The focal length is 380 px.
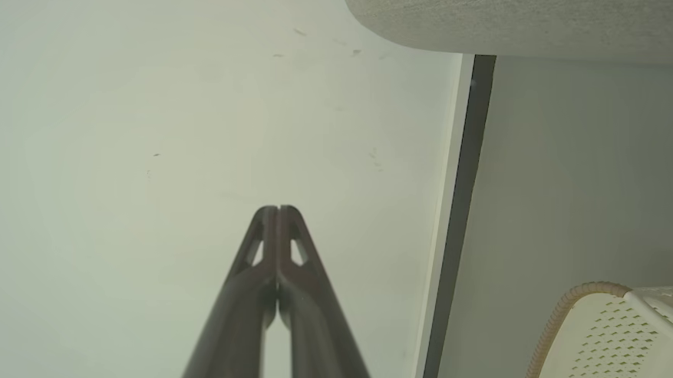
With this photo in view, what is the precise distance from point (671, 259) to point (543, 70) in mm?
301

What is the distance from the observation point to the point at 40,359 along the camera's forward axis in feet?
2.260

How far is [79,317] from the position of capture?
0.676 m

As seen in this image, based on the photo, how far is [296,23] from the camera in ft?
1.851

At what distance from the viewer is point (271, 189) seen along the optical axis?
2.165ft

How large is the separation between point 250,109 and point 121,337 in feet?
1.797

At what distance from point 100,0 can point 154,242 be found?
0.396m

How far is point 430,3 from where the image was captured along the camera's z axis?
0.916 ft

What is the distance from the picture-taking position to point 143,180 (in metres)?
0.604

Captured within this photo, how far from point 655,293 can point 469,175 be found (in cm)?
40.3

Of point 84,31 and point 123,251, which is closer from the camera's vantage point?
point 84,31

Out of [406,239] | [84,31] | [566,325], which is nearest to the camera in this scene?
[566,325]

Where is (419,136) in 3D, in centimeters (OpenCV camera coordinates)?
(14.4, -9.3, 68.2)

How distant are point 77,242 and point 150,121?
27.0cm

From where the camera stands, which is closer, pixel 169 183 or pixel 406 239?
pixel 169 183

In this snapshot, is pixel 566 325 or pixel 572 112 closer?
pixel 566 325

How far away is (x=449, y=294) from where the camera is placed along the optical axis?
84.7 centimetres

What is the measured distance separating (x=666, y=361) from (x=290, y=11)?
0.640 meters

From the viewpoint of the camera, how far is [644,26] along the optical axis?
17.1 cm

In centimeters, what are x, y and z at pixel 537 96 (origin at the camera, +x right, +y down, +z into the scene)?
(30.0, -14.0, 60.0)

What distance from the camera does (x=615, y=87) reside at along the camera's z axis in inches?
19.00

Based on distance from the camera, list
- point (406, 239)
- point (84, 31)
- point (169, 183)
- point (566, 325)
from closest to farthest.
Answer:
point (566, 325) → point (84, 31) → point (169, 183) → point (406, 239)

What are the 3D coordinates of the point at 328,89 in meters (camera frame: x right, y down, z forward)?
(-0.014, -0.163, 0.614)
